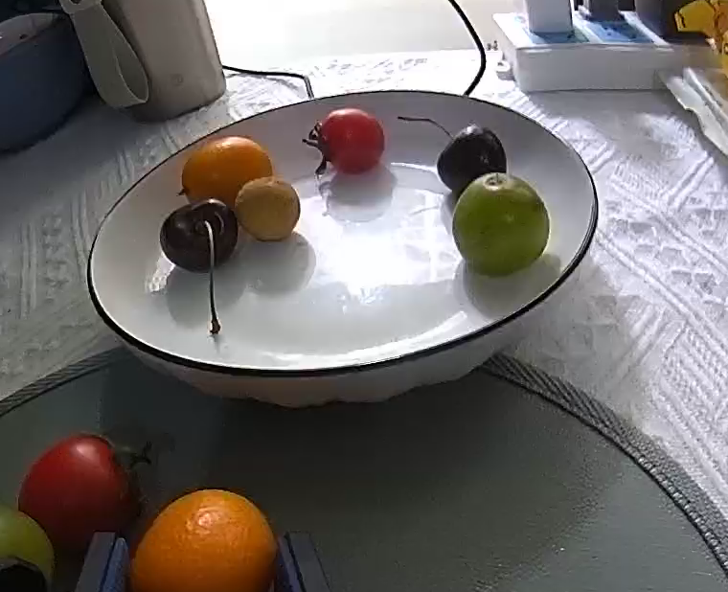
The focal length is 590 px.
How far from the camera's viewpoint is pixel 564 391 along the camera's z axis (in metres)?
0.161

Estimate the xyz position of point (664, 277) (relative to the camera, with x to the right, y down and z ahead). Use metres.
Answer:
(0.108, -0.011, 0.191)

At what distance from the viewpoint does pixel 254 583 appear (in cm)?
10.6

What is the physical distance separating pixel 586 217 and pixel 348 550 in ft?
0.378

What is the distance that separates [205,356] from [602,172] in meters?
0.185

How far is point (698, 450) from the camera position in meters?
0.142

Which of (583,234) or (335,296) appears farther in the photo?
(335,296)

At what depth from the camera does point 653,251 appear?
202 mm

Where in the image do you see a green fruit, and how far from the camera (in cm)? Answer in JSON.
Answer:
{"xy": [501, 223], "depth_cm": 17.5}

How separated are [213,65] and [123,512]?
31.0 centimetres

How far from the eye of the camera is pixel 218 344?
0.595ft

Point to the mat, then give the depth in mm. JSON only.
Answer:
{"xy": [543, 534], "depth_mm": 130}

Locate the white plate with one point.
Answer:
[399, 351]

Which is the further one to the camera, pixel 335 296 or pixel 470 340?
pixel 335 296

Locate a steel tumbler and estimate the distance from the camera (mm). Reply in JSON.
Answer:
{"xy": [134, 11], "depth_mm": 305}

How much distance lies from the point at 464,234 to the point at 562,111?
0.151 meters

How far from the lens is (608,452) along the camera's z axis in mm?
144

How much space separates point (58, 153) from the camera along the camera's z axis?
355mm

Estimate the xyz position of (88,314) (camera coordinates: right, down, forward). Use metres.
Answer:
(-0.112, 0.006, 0.223)

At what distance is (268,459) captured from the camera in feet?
0.512

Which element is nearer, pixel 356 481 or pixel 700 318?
pixel 356 481
